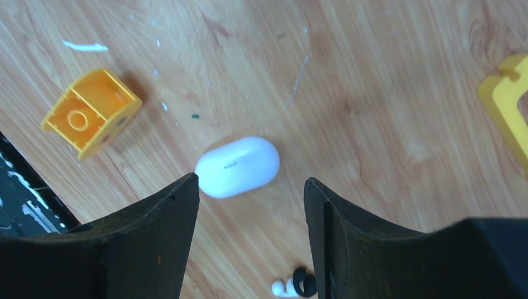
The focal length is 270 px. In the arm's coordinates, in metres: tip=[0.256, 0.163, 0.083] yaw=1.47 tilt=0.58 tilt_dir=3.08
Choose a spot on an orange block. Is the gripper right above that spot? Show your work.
Orange block: at (98, 105)
Going straight down, the gripper lands at: (255, 153)
Gap right in the picture ≈ -0.099 m
Gap up in the picture ≈ 0.038 m
Picture right, in the arm's axes = (cos(yaw), sin(yaw)) = (cos(1.47), sin(1.47)) = (0.101, 0.995)
Picture up, in the arm's axes = (-sin(yaw), cos(yaw)) = (-0.995, 0.101)
Move = gap right · picture right + gap up · picture up = -0.099 · (0.101, 0.995) + 0.038 · (-0.995, 0.101) = (-0.048, -0.095) m
Goal = tip + move = (0.256, 0.163) + (-0.048, -0.095) = (0.208, 0.068) m
Length of the move = √((-0.048)² + (-0.095)²) = 0.106 m
Lined up (within 0.02 m)? 0.106 ≥ 0.02, so no
